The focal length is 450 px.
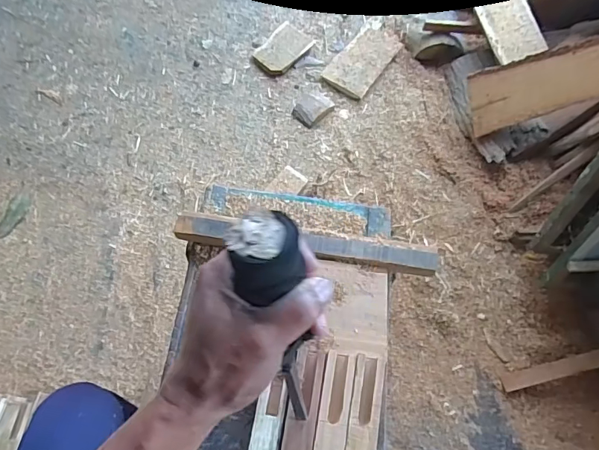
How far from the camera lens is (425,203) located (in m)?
1.157

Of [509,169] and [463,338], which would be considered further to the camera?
[509,169]

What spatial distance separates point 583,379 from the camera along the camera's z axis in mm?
990

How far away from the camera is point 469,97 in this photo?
1.200 metres

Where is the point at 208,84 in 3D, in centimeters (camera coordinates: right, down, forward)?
(-26.7, -41.1, 130.9)

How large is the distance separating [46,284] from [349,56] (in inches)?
40.68

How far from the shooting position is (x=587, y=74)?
978 mm

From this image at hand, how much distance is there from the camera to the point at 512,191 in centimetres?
112.3

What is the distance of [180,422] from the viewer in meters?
0.253

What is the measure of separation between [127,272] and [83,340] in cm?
17.7

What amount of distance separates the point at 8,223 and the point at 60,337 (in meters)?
0.349

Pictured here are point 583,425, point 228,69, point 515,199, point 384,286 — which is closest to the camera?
point 384,286

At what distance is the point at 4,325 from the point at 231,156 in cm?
67.3

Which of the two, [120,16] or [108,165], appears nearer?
[108,165]

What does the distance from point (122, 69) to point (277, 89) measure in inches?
18.32

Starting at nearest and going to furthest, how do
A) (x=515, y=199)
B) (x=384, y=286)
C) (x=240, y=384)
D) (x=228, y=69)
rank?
1. (x=240, y=384)
2. (x=384, y=286)
3. (x=515, y=199)
4. (x=228, y=69)

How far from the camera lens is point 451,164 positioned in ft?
3.940

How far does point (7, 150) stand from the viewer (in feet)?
4.013

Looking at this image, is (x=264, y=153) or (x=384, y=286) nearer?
(x=384, y=286)

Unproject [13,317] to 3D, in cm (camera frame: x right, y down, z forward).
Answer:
(-66.4, 21.3, 103.7)

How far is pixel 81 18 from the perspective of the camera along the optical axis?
141.7 cm

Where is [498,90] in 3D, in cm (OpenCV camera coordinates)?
(50.9, -34.3, 114.1)

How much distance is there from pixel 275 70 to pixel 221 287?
116.2 centimetres
